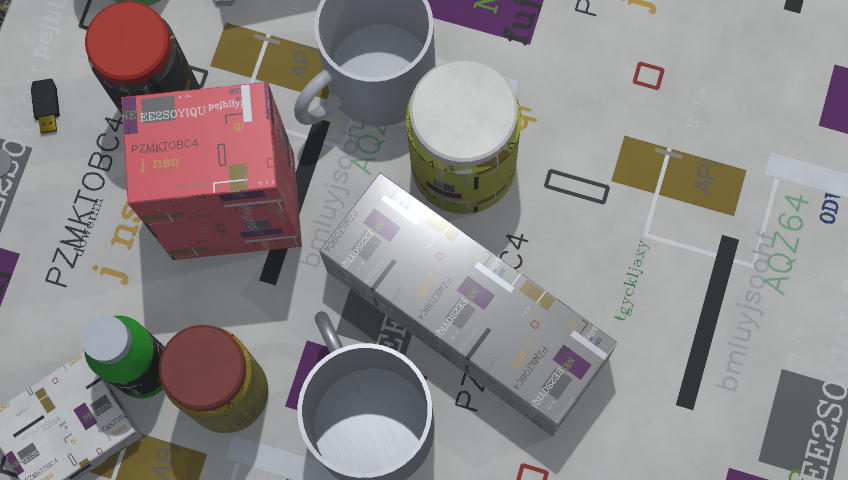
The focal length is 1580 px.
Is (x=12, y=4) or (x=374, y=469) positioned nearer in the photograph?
(x=374, y=469)

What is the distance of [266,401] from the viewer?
1.132 m

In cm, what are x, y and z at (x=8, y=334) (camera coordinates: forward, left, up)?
(115.6, 30.4, -6.9)

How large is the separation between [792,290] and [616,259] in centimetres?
12.9

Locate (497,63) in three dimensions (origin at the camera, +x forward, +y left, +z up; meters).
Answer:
(1.196, -0.056, 0.134)

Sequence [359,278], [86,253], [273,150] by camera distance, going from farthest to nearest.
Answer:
1. [86,253]
2. [359,278]
3. [273,150]

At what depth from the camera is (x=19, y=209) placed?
1.178 metres

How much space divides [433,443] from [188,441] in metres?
0.176

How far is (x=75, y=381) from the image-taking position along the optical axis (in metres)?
1.118

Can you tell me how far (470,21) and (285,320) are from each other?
268mm

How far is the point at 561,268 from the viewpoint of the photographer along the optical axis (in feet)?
3.797

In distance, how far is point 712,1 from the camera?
47.38 inches

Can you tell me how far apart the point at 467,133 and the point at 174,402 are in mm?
262

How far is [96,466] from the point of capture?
1129mm

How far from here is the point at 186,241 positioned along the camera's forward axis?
43.94 inches

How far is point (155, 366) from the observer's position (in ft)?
3.575

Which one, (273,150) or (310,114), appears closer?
(273,150)
